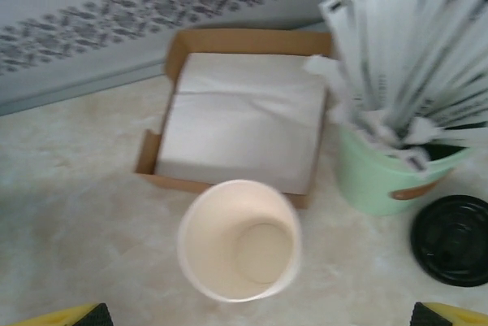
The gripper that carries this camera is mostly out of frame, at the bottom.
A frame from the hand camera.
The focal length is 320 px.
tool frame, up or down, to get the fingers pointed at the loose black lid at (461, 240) It's down in the gripper's frame.
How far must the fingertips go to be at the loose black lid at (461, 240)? Estimated at 0.310 m.
